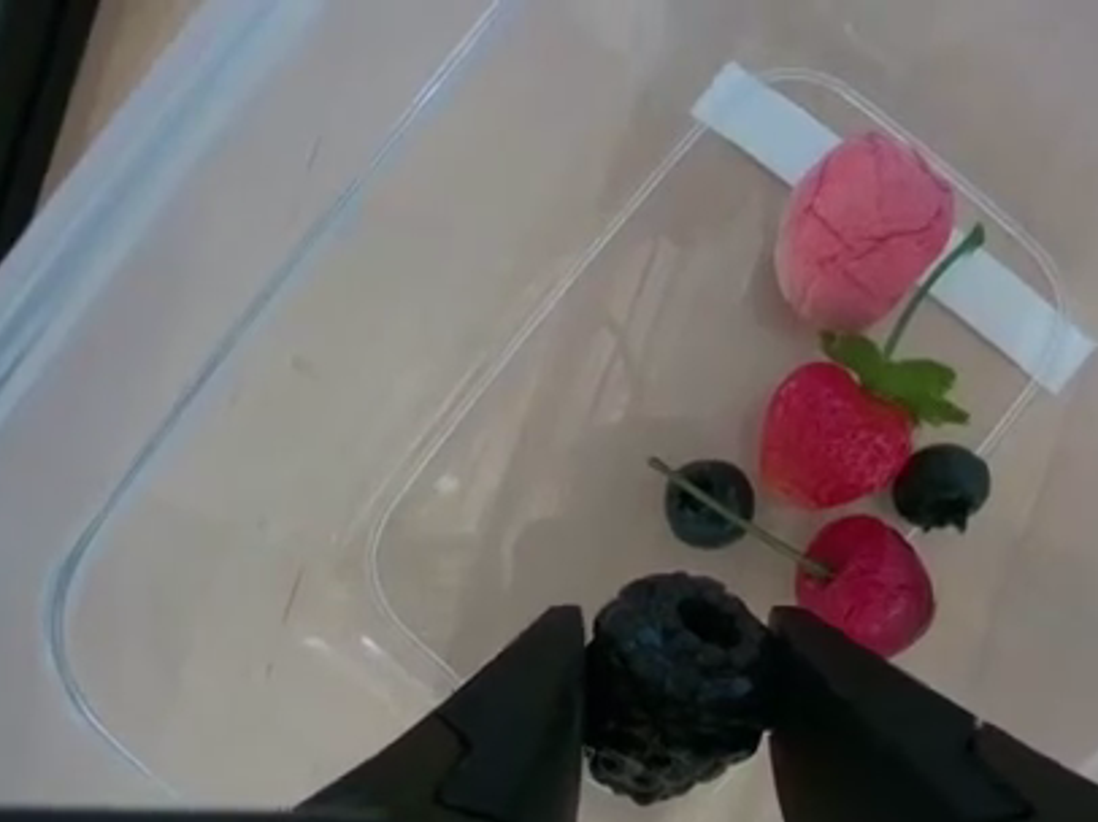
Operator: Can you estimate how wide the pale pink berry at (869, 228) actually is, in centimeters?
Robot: 2.8 centimeters
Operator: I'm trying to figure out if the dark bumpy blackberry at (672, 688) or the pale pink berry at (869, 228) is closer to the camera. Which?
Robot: The dark bumpy blackberry is closer to the camera.
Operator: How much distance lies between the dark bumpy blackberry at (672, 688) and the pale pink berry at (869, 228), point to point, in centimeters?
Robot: About 7.7 centimeters, straight-line.
